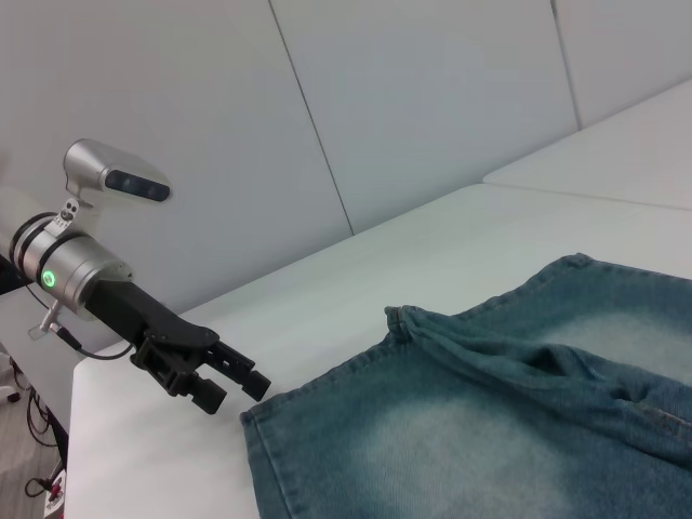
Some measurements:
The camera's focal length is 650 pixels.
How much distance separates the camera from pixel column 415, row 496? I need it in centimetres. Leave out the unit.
37.7
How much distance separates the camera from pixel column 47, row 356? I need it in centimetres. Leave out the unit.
120.1
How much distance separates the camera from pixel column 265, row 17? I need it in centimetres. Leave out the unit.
82.0
